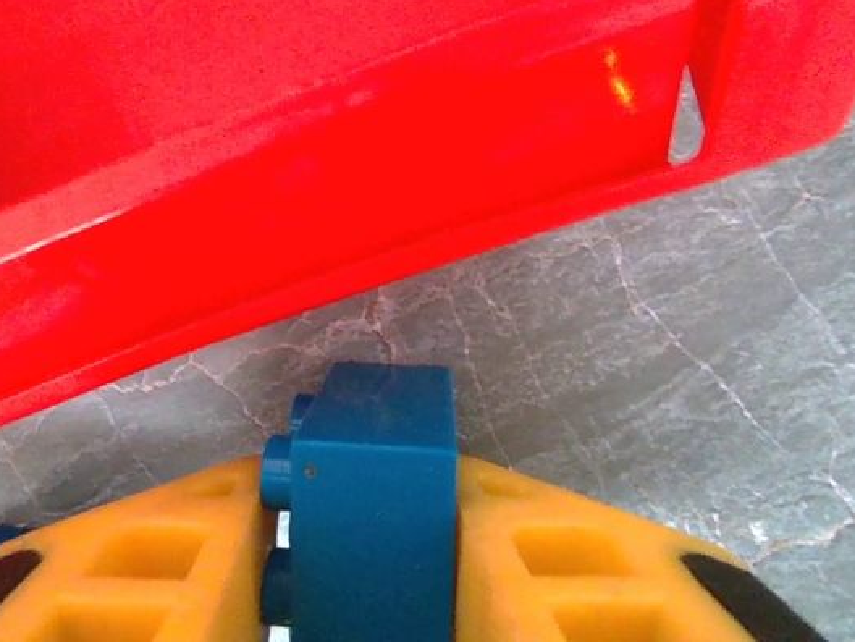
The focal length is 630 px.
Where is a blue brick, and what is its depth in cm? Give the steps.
Position in the image: (375, 506)
Opposite edges: (262, 502), (456, 502)
Size in pixels = 456 - 262 = 194 px
Real size ≈ 2.4 cm
Depth = focal length · real size / size in pixels = 630 · 2.4 / 194 = 7.8 cm
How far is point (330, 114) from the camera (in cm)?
5.2
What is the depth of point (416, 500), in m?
0.073
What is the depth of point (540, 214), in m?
0.063
